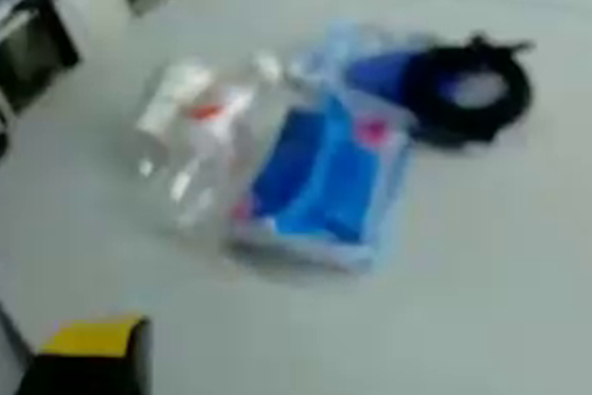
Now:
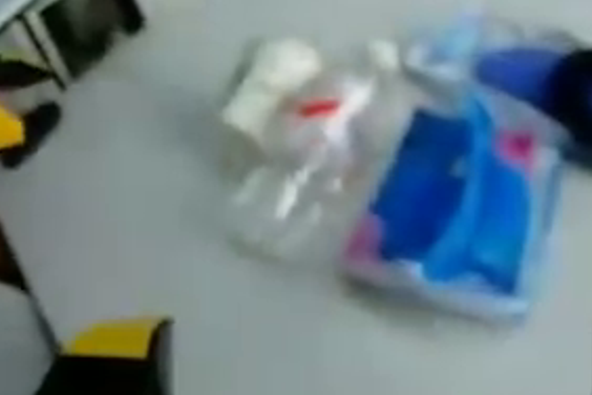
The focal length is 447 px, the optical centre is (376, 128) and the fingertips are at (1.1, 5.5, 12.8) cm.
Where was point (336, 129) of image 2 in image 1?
[221, 128]
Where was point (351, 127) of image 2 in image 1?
[234, 125]
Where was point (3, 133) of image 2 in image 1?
out of view
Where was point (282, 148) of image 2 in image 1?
[180, 146]
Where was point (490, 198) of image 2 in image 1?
[341, 172]
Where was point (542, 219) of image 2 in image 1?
[388, 186]
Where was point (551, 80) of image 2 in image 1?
[403, 75]
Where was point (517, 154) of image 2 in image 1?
[371, 137]
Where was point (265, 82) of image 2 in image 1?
[170, 96]
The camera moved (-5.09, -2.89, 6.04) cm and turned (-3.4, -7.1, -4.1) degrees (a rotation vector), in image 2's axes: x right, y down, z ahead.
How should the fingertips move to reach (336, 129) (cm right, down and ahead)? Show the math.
Same point in image 1: (221, 128)
Lens distortion: too large to triangulate
Depth by eye ≈ 27.1 cm
Right of the camera = (x − centre x) × depth ÷ focal length = (336 − 376) × 27.1 ÷ 447 = -2.4 cm
Down from the camera = (y − centre y) × depth ÷ focal length = (129 − 128) × 27.1 ÷ 447 = 0.1 cm
From the fingertips = (right, down, depth) − fingertips = (-2.4, 0.1, 27.1) − (1.1, 5.5, 12.8) = (-3.5, -5.4, 14.3) cm
Between the fingers? no
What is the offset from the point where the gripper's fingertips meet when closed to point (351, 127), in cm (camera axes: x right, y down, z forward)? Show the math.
Same point in image 1: (234, 125)
Lens distortion: too large to triangulate
Depth by eye ≈ 28.4 cm
Right of the camera = (x − centre x) × depth ÷ focal length = (351 − 376) × 28.4 ÷ 447 = -1.6 cm
Down from the camera = (y − centre y) × depth ÷ focal length = (127 − 128) × 28.4 ÷ 447 = -0.1 cm
From the fingertips = (right, down, depth) − fingertips = (-1.6, -0.1, 28.4) − (1.1, 5.5, 12.8) = (-2.7, -5.6, 15.6) cm
Between the fingers? no
